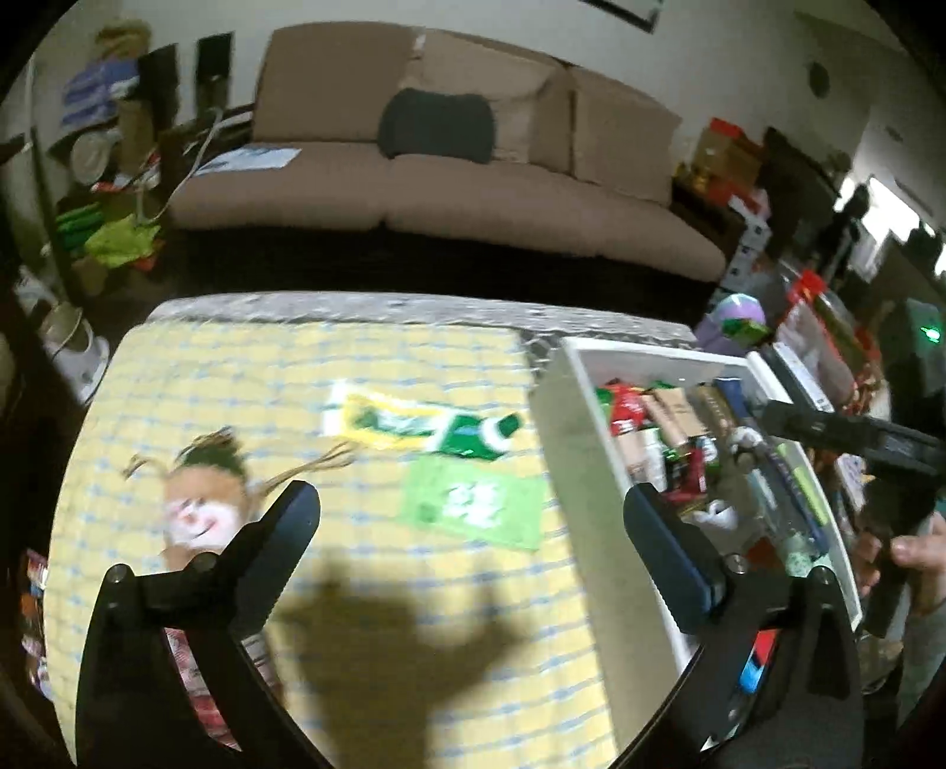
The physical length of the green packet at (461, 497) comes to roughly 5 inches.
Between the yellow checked cloth at (418, 647) and the green packet at (461, 497), the one that comes first in depth is the yellow checked cloth.
